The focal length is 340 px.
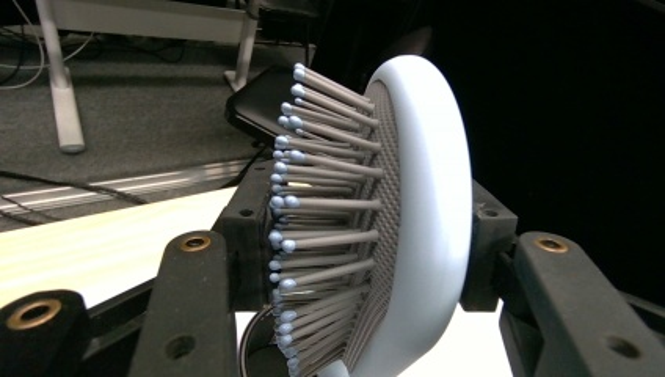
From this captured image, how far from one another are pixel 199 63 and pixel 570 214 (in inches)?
71.06

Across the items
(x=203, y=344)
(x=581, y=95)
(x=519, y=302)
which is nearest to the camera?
(x=203, y=344)

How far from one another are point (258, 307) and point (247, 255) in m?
0.014

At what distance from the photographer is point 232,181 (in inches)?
53.02

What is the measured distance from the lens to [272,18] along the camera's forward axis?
2.093m

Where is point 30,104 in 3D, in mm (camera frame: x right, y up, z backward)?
(-1125, 314, -1260)

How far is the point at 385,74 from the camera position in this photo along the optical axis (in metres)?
0.088

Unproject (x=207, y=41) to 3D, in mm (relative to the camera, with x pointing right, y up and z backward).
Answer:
(-743, 878, -2024)

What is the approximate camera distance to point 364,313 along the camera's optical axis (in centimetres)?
8.4

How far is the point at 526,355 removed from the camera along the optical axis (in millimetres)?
66

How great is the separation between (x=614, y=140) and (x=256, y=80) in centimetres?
97.4

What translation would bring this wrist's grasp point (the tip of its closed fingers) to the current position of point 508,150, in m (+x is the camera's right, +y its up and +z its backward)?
(0.503, 0.114, -0.872)

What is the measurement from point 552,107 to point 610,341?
101.0 centimetres

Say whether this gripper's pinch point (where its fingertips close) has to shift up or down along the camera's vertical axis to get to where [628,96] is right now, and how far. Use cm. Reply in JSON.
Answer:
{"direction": "up", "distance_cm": 21.2}

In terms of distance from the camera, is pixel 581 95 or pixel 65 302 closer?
pixel 65 302

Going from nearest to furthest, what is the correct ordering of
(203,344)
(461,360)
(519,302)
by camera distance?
(203,344) < (519,302) < (461,360)

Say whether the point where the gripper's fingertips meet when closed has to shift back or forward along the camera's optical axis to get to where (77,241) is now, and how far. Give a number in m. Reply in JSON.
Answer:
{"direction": "forward", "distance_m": 0.241}

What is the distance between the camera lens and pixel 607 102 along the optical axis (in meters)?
0.797

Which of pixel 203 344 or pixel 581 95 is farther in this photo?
pixel 581 95

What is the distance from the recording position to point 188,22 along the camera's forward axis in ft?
4.692

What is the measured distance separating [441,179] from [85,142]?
4.874ft

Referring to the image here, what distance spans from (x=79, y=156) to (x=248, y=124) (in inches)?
27.12

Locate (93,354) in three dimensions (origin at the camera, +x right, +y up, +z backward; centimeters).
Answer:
(-4.2, -2.9, -5.9)

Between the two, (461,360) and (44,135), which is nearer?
(461,360)

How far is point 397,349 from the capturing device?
76 millimetres

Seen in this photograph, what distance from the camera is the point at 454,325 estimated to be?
416 millimetres

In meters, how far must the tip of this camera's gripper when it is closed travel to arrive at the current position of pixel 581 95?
0.966
